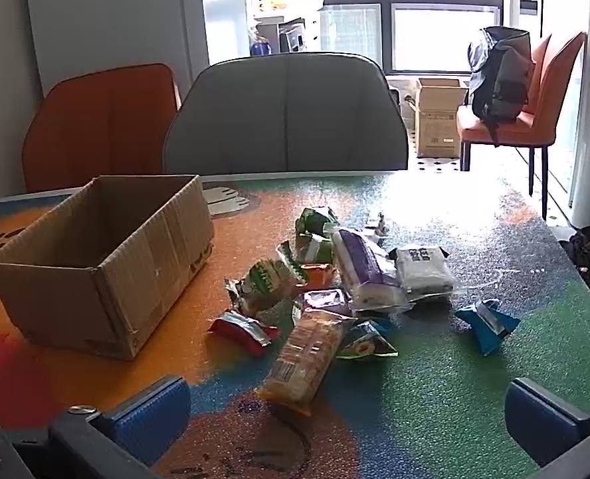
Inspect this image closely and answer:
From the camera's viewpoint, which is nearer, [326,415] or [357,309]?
[326,415]

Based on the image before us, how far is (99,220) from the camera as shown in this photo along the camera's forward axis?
58.4 centimetres

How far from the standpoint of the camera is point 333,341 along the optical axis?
1.276 ft

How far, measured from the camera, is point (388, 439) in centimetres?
33.0

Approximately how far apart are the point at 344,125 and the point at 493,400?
67.0 cm

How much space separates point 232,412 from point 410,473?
144 mm

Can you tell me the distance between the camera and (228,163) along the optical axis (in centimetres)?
96.7

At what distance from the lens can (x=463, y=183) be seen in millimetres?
707

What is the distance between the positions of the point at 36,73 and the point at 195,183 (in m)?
1.060

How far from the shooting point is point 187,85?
1.199m

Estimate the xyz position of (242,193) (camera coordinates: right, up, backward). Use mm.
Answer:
(-79, 68, -735)

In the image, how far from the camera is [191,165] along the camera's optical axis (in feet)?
3.085

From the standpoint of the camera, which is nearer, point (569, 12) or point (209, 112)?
point (209, 112)

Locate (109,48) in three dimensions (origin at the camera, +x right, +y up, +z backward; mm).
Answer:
(-492, 498, -1170)

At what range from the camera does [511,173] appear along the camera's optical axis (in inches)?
97.25

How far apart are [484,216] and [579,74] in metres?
1.663

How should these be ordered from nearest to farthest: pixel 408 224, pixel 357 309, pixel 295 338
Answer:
1. pixel 295 338
2. pixel 357 309
3. pixel 408 224

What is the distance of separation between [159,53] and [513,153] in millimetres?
2207

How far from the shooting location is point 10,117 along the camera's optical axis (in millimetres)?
1167

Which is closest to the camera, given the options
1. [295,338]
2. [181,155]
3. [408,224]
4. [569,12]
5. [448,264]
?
[295,338]

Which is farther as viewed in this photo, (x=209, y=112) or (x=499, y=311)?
(x=209, y=112)

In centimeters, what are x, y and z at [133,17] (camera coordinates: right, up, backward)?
(-41.9, 56.2, -112.6)

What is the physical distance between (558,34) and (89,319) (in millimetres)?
2183
